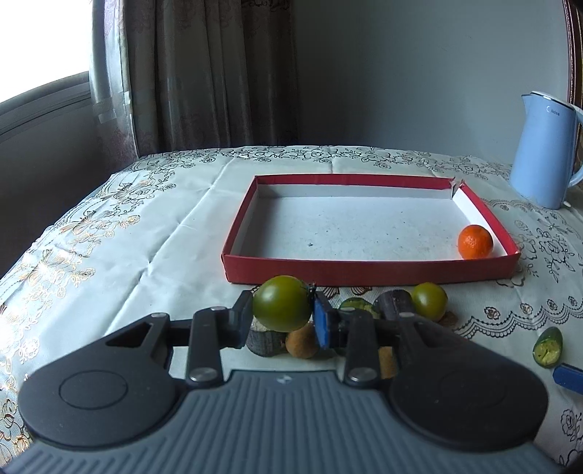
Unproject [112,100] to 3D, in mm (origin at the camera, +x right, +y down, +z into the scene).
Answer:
(-473, -359, 579)

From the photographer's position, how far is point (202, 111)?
2.547 ft

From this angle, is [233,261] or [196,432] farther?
[233,261]

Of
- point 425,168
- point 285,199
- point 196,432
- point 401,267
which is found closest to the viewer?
point 196,432

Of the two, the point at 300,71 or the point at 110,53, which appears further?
the point at 300,71

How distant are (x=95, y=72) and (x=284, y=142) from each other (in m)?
0.925

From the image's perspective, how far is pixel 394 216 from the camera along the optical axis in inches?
13.17

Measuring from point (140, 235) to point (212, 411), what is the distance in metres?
0.327

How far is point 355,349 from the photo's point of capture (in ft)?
0.237

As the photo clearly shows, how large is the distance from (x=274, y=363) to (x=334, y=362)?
44 mm

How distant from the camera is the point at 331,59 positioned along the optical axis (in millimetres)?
1034

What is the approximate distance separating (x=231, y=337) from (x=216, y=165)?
0.457m

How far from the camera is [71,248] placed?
30.1cm

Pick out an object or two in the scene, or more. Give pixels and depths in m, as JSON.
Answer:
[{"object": "small brown round fruit", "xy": [301, 345], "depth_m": 0.173}, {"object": "red tray", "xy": [364, 271], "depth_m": 0.223}, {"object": "green tomato", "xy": [282, 308], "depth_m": 0.134}]

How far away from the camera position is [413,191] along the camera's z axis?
0.371 meters

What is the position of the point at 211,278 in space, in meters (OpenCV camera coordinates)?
(-0.070, 0.047, 0.256)

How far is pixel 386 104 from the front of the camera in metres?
1.005

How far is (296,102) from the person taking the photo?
3.985ft
